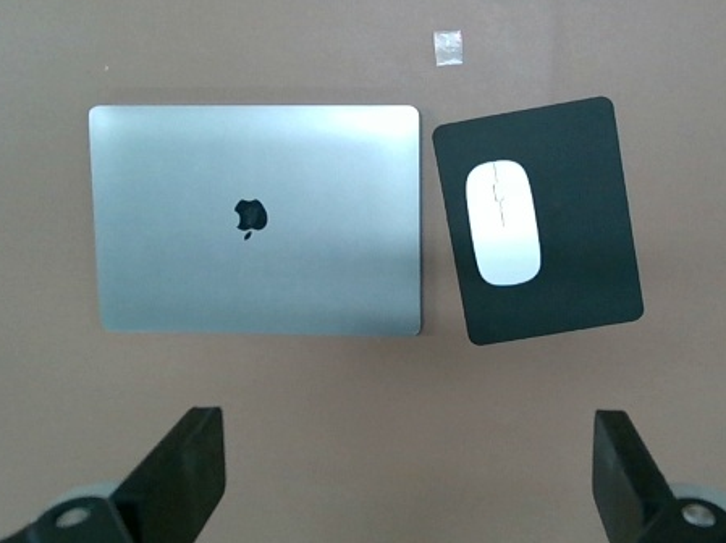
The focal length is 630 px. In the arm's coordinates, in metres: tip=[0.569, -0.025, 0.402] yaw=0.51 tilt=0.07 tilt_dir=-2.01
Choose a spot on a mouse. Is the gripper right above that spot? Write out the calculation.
Mouse: pixel (500, 201)
Spot straight below the gripper: (463, 199)
Error right in the picture ~ 0.032 m
Error up in the picture ~ -0.002 m
Picture right, in the arm's axes = (cos(yaw), sin(yaw)) = (cos(0.51), sin(0.51)) = (0.873, 0.488)
Picture up, in the arm's axes = (-sin(yaw), cos(yaw)) = (-0.488, 0.873)
Move = error right * picture right + error up * picture up = 0.032 * (0.873, 0.488) + (-0.002) * (-0.488, 0.873) = (0.029, 0.014) m
Goal = tip + move = (0.569, -0.025) + (0.029, 0.014) = (0.598, -0.011) m
Length of the move = sqrt(0.029**2 + 0.014**2) = 0.032 m
Lined up (within 0.02 m)? 0.032 >= 0.02, so no
